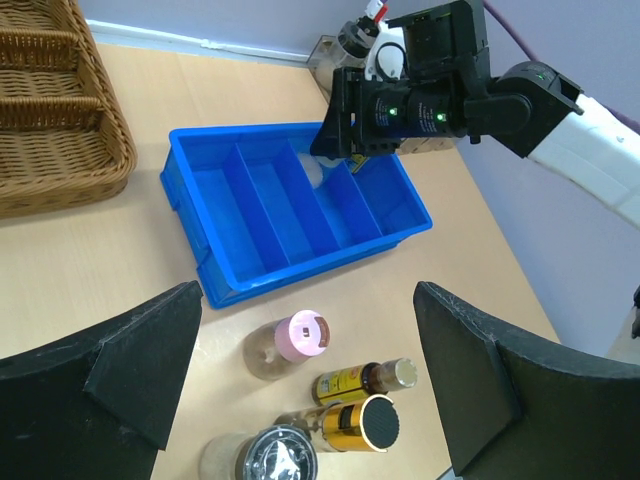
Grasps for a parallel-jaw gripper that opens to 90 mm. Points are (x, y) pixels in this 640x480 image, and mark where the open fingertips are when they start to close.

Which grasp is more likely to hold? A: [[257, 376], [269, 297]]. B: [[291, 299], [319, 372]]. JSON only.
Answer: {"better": "B", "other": "slips"}

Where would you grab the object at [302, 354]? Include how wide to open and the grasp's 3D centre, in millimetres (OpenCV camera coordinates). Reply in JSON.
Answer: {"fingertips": [[278, 311], [305, 371]], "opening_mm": 67, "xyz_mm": [-32, 99, 406]}

